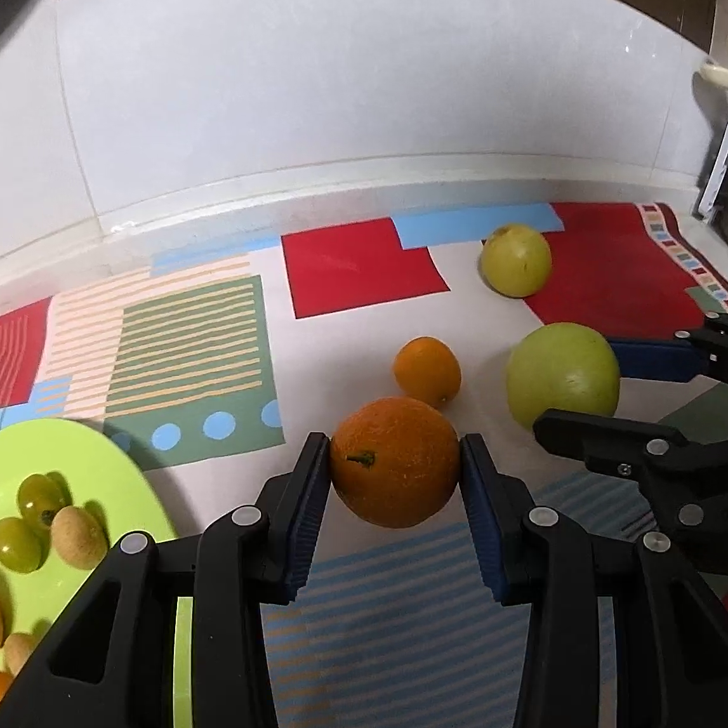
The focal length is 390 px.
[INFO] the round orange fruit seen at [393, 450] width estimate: 3.7 centimetres.
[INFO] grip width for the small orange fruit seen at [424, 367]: 3.0 centimetres.
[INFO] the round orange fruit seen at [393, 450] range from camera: 10.3 centimetres.
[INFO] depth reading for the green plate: 13.5 centimetres.
